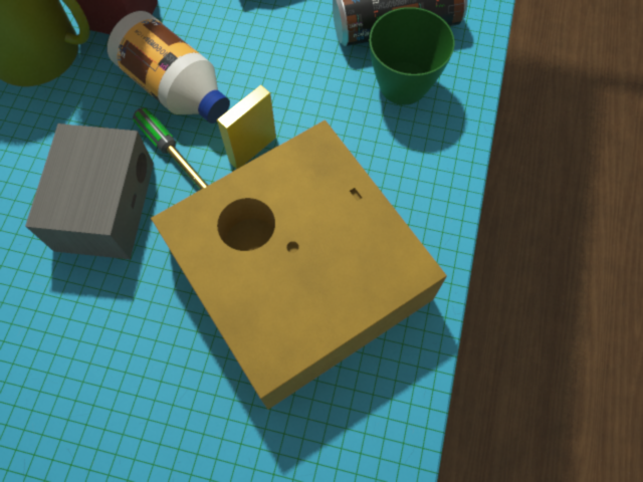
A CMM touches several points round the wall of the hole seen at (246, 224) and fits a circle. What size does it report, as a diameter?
4.9 centimeters
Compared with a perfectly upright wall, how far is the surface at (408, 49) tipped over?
16°
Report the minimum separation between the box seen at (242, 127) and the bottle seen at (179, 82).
3.3 centimeters
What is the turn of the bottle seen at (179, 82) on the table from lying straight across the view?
43°
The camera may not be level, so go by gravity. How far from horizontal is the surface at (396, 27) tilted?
79°
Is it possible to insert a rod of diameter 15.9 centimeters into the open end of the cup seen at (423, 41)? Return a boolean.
False
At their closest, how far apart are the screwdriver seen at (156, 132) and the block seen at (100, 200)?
1.1 centimeters
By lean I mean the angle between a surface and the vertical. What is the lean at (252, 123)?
0°
